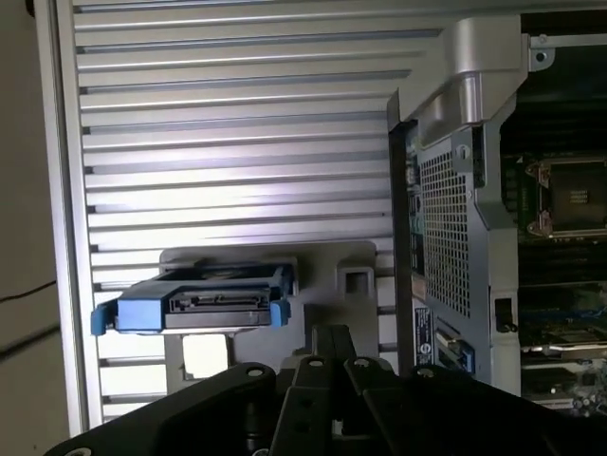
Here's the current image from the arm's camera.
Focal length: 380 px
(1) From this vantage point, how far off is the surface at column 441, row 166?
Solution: ~27 cm
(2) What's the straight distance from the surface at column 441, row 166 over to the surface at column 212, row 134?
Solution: ~22 cm
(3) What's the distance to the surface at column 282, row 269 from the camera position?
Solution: ~31 cm
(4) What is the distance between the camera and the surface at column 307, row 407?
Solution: ~9 cm
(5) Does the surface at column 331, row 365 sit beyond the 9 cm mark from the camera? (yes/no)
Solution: yes
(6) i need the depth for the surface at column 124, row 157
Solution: ~38 cm
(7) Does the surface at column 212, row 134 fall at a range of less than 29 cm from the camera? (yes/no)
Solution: no
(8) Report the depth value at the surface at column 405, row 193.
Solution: ~36 cm
